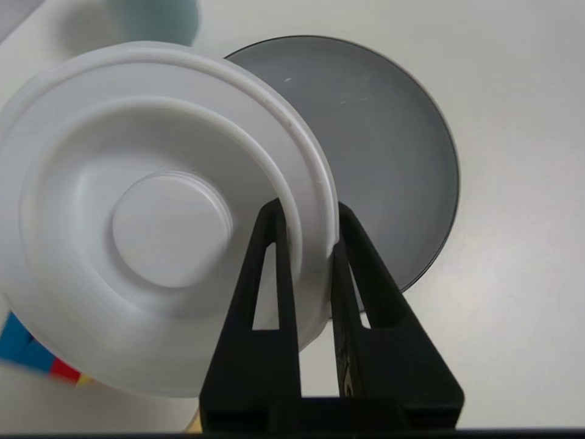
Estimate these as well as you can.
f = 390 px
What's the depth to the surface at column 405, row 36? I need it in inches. around 14.1 inches
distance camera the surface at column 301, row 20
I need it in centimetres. around 35.6 centimetres
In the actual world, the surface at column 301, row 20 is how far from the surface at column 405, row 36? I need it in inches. around 3.8 inches
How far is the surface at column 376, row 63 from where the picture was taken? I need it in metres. around 0.330 metres
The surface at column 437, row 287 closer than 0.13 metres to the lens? no
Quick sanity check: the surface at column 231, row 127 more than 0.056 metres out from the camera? yes
